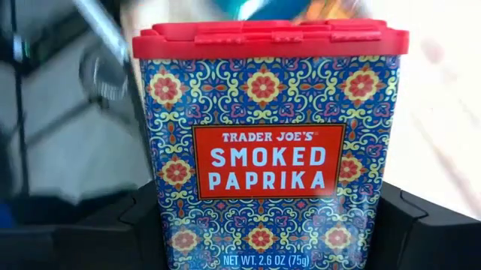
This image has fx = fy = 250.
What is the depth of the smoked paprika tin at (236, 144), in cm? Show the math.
Real size: about 6.1 cm
Edges: (150, 145), (387, 144)
Size in the image = sqrt((387 - 150)^2 + (145 - 144)^2) = 237 px
Depth = focal length * real size / size in the image = 250 * 6.1 / 237 = 6.4 cm
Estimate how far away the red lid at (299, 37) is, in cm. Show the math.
Real size: about 6.3 cm
Edges: (133, 41), (408, 36)
Size in the image = sqrt((408 - 133)^2 + (41 - 36)^2) = 275 px
Depth = focal length * real size / size in the image = 250 * 6.3 / 275 = 5.7 cm
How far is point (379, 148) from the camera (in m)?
0.063
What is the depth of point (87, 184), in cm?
154.6
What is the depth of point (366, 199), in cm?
6.7
